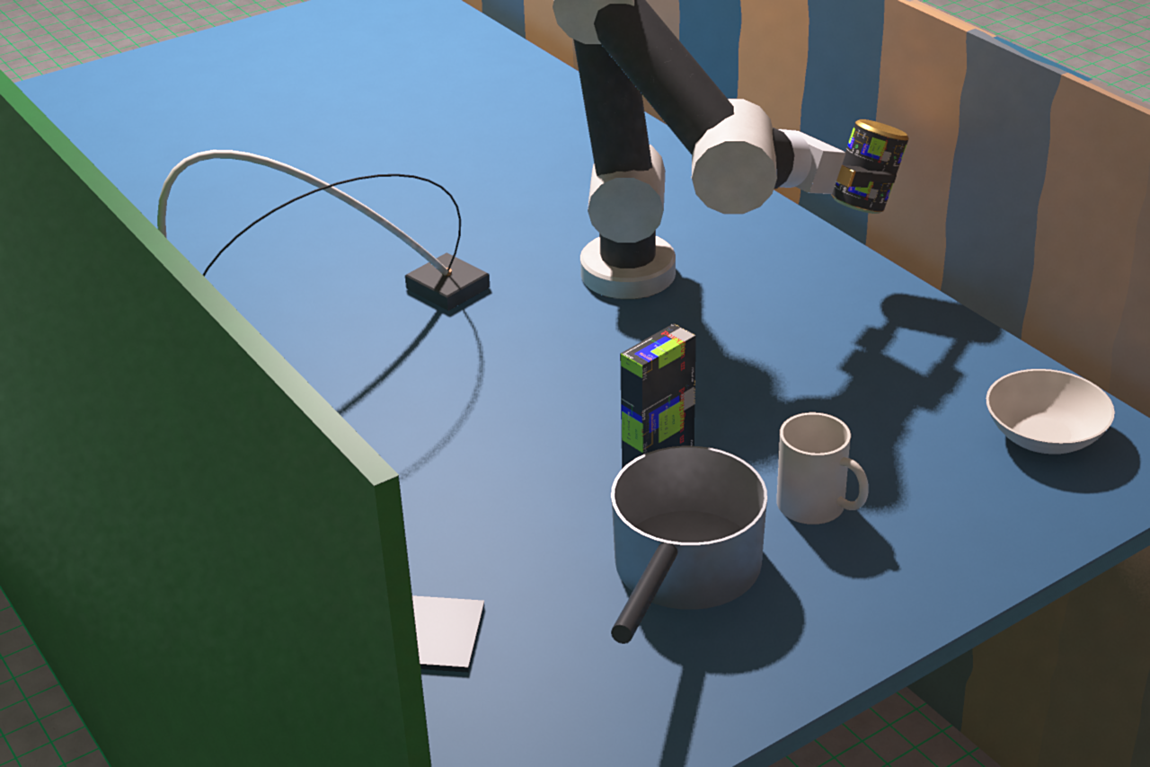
1. The pot at column 690, row 514 and the can at column 874, row 156: distance?
(1) 1.9 feet (2) 3.7 feet
1
2. Is the box at column 658, row 393 at less than 11 feet from the camera?
(1) No (2) Yes
2
3. How do the mug at column 816, row 469 and the can at column 874, row 156 compare, which is closer to the camera?
(1) the mug (2) the can
1
4. Relative to the camera, is the pot at column 690, row 514 nearer than point column 893, row 119?
(1) Yes (2) No
1
5. For this image, determine the depth of point column 753, row 198.
(1) 6.8 feet (2) 3.4 feet
1
6. Is point column 504, row 57 less than 24 feet from the camera?
(1) No (2) Yes
2
